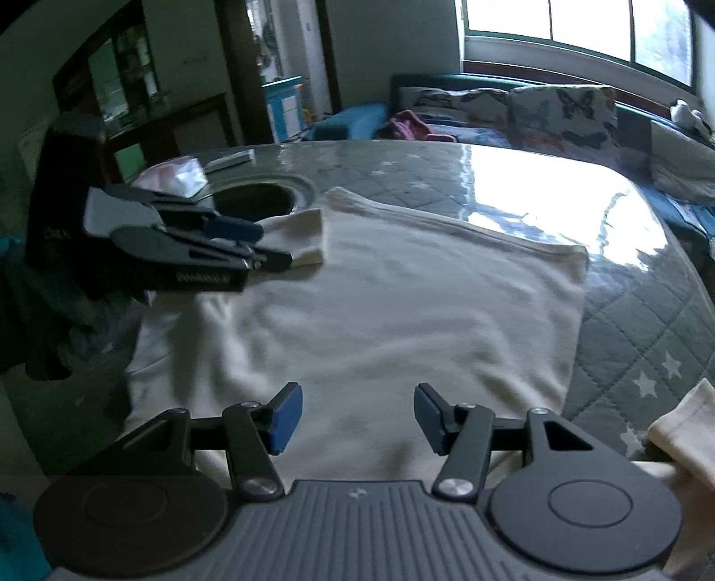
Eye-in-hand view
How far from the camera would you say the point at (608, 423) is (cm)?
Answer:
15 centimeters
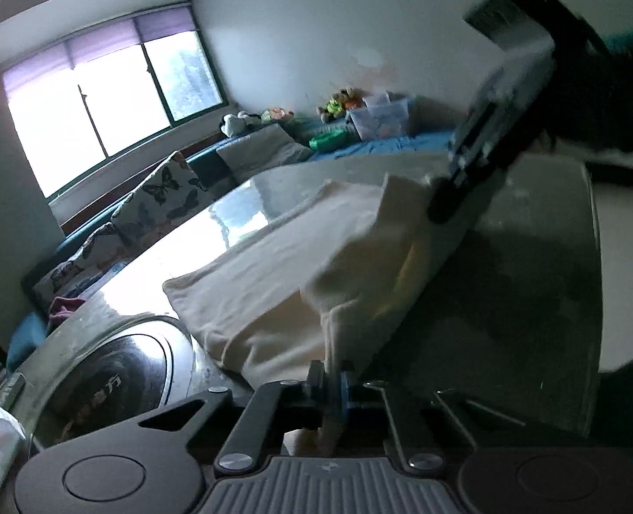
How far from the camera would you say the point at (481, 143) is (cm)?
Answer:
17 centimeters
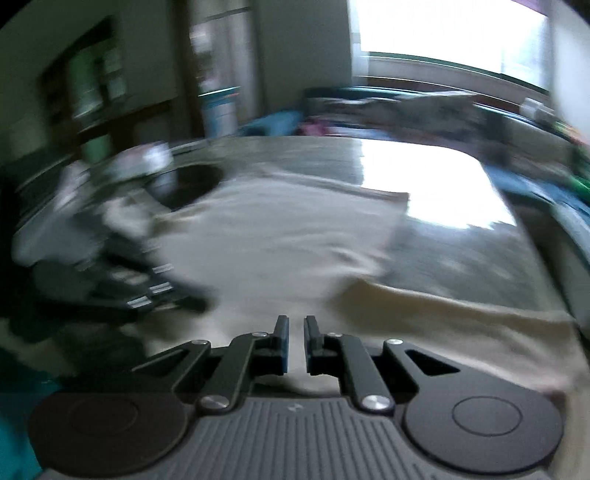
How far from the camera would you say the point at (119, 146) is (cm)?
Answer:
250 centimeters
